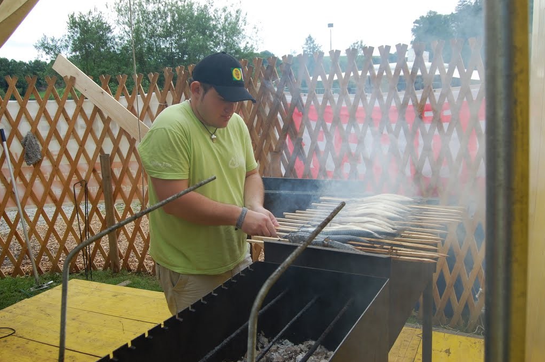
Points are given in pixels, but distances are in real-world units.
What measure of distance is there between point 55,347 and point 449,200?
3.33 meters

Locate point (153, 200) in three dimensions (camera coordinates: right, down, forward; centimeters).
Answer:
(-58, 9, 205)

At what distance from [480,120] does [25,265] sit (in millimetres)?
5633

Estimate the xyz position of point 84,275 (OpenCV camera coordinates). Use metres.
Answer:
(-2.27, 1.15, 5.06)

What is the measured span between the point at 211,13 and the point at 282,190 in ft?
81.0

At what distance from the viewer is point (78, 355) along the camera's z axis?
2.85 metres

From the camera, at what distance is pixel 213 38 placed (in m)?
24.8

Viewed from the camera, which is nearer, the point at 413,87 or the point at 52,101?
the point at 413,87

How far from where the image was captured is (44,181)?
504 cm

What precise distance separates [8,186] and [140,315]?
278 centimetres

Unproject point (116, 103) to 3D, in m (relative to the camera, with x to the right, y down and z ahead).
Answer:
(-1.70, -0.85, 4.55)

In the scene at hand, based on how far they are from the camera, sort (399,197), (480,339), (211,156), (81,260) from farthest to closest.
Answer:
(81,260), (480,339), (399,197), (211,156)

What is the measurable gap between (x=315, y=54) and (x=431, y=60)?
104cm

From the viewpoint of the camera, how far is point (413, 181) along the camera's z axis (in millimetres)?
3806

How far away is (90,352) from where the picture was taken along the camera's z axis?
113 inches

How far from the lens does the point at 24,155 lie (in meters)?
4.92

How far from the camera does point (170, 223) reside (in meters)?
2.04

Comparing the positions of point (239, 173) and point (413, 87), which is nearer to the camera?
point (239, 173)

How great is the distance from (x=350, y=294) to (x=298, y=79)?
9.31 ft

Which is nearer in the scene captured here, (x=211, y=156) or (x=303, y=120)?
(x=211, y=156)

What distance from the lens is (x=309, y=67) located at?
4088mm

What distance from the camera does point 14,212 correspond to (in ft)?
24.4

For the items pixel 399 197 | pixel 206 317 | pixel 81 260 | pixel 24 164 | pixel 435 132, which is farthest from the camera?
pixel 24 164
